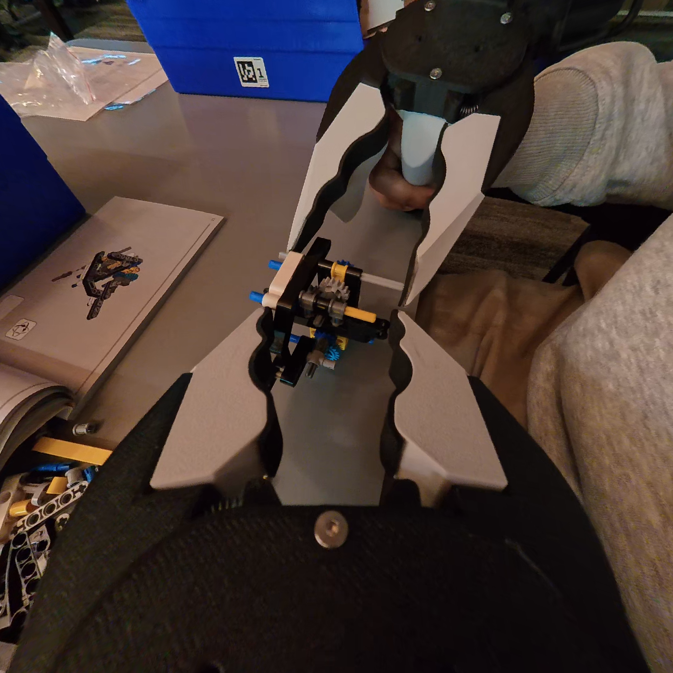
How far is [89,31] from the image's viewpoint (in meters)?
2.670

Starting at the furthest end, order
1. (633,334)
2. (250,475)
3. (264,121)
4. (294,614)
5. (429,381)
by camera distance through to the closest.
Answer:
(264,121), (633,334), (429,381), (250,475), (294,614)

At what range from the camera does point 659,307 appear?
0.133 meters

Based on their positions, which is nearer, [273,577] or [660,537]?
[273,577]

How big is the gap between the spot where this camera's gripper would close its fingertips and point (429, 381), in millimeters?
76

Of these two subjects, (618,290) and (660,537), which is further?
(618,290)

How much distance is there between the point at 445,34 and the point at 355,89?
2.00 inches

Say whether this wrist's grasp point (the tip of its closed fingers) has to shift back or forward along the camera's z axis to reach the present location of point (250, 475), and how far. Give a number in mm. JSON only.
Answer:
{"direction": "back", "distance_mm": 85}

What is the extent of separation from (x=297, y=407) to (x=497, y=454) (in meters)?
0.127

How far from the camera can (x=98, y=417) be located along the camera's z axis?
0.177 meters

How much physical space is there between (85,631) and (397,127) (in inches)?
9.48

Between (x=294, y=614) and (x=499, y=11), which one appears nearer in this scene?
(x=294, y=614)

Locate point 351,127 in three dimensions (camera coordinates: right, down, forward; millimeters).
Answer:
(8, -114, 154)

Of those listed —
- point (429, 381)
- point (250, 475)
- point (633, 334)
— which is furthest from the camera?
point (633, 334)

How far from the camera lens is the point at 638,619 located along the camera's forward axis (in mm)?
105

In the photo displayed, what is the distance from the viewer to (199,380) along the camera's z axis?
0.088 m

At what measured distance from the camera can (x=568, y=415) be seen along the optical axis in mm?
150

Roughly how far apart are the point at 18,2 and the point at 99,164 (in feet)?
17.349

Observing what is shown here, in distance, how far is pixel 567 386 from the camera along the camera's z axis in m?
0.153

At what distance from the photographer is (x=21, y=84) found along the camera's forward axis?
0.396 metres

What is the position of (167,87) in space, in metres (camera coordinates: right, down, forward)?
(-0.258, -0.379, 0.430)

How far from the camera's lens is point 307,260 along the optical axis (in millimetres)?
152

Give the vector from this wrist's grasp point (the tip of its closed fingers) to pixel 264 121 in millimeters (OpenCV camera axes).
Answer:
(-93, -263, 211)

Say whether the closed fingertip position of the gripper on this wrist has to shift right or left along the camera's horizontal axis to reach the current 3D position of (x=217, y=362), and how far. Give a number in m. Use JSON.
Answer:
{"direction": "left", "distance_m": 0.040}

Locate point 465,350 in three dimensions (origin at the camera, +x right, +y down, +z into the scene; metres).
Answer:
(0.111, 0.012, 0.242)

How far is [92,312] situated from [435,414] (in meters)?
0.255

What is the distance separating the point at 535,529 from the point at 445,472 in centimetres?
1.8
